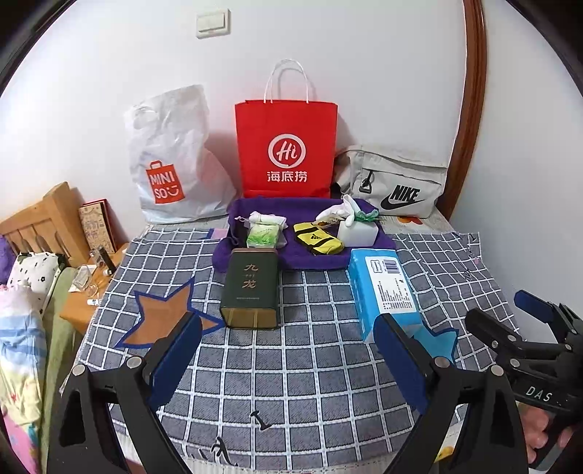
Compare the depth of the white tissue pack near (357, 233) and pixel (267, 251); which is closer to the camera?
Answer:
pixel (267, 251)
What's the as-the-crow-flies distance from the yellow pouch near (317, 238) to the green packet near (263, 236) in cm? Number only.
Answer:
10.9
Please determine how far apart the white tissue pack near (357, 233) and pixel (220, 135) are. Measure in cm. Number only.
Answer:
44.6
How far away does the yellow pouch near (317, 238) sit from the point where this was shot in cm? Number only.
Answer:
45.4
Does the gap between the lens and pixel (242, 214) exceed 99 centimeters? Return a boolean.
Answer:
false
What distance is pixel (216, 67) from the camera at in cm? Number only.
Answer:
40.4
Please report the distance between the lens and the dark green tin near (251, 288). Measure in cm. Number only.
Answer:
30.9
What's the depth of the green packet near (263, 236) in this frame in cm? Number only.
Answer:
43.3
